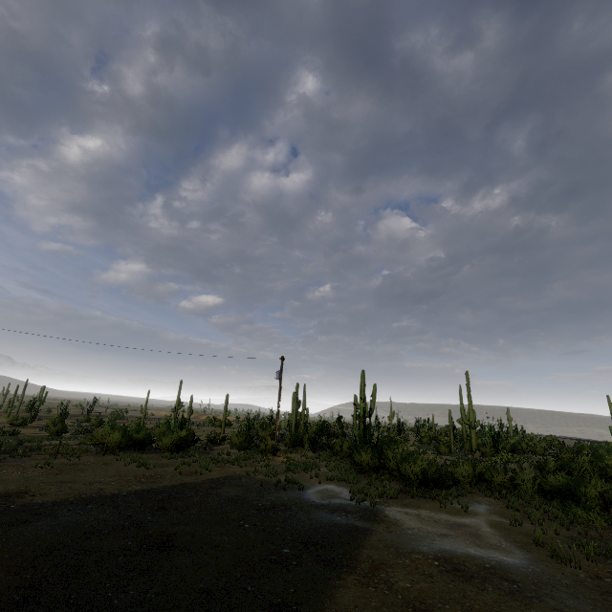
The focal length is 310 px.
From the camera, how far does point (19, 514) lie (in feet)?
29.2

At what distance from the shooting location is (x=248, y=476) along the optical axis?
17188mm

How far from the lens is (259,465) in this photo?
68.9 ft

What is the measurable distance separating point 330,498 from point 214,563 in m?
8.03

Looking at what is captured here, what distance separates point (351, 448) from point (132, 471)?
16.8m

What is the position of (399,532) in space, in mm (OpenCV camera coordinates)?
(3147, 7633, 10328)

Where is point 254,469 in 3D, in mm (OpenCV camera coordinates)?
(-3025, 9641, 18094)

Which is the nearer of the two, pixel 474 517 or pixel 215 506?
pixel 215 506

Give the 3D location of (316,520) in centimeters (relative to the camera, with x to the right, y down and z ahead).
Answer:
(35, 753, 1073)

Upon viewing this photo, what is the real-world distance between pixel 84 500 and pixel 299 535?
7.66 meters

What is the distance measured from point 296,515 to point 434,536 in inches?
185

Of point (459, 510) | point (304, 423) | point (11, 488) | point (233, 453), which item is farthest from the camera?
point (304, 423)

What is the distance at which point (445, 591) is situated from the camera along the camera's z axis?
6.74 meters

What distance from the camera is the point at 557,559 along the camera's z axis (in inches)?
343

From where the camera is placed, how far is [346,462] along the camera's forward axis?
23172 mm

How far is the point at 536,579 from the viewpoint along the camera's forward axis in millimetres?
7578

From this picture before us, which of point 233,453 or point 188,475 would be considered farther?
point 233,453

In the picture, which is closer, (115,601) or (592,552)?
(115,601)

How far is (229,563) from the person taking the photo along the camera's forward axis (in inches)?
283

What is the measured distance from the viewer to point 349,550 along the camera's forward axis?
8.55 metres

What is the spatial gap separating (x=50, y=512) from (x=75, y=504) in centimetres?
95

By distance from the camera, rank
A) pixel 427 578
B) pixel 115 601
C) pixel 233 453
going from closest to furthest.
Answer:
1. pixel 115 601
2. pixel 427 578
3. pixel 233 453

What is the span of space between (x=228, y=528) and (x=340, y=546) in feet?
11.2
